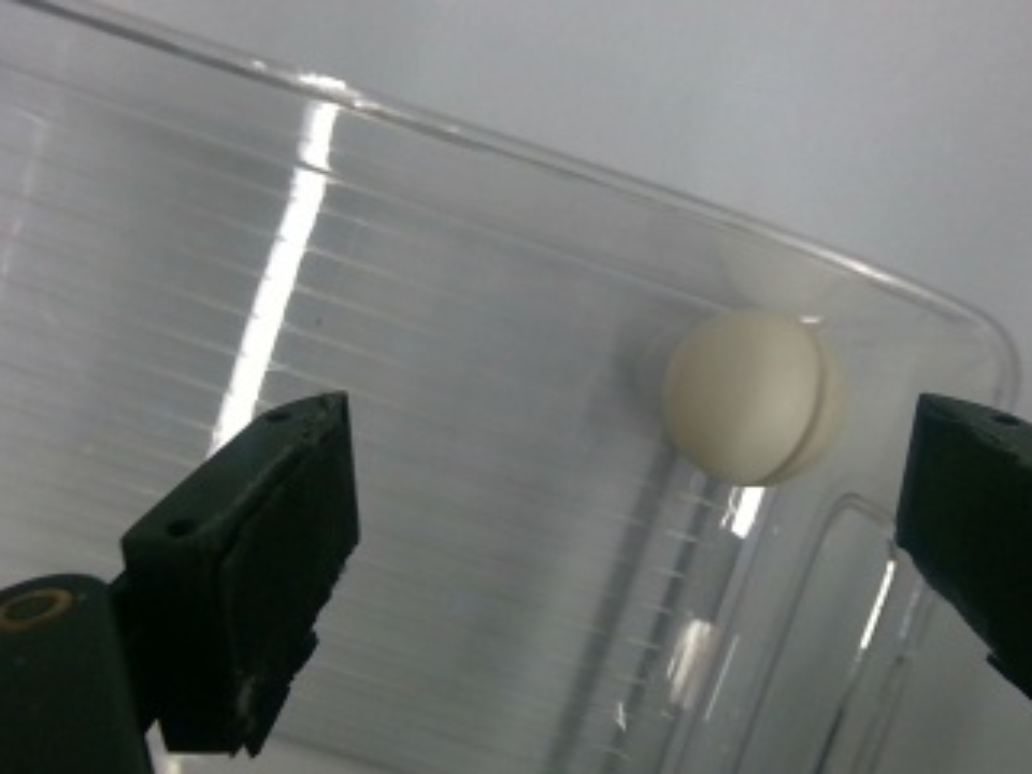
How broad is the ball? Reply in plain English.
The ball: about 0.037 m.
How far does the camera sit from the ball? Reply in plain English.
0.144 m from the camera.
